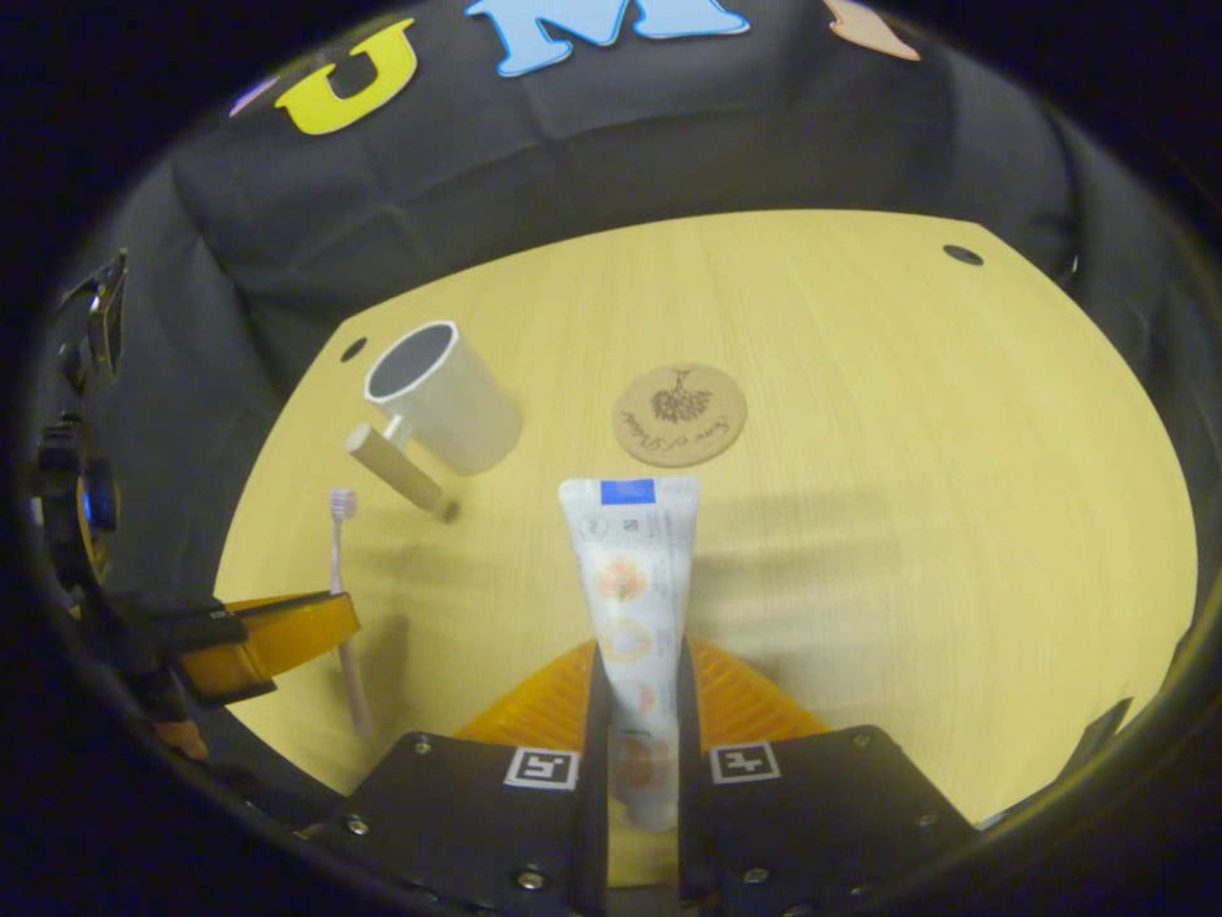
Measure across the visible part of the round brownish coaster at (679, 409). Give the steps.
True size ≈ 9.3 cm
Edge pixels: (614, 428), (745, 402)
Size in pixels = √((745 - 614)² + (428 - 402)²) = 134 px
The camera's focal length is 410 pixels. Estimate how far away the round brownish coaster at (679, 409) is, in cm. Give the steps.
Distance from the camera = focal length × true size / size in pixels = 410 × 9.3 / 134 = 28.5 cm
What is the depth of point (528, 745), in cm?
7.5
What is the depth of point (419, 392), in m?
0.21
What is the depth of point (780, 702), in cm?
9.4
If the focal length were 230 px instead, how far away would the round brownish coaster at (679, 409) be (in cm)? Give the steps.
Distance from the camera = focal length × true size / size in pixels = 230 × 9.3 / 134 = 16.0 cm
